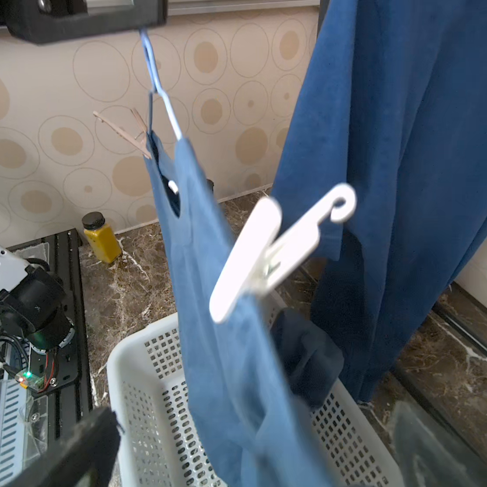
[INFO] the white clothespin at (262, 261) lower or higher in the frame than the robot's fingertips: higher
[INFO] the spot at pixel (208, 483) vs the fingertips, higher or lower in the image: lower
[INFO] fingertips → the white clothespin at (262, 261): 7 cm
